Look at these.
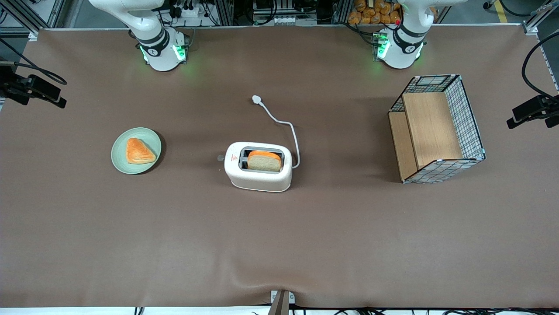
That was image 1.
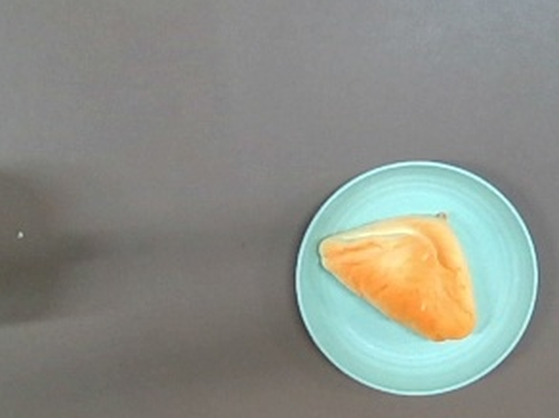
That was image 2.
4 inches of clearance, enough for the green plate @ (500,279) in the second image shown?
no
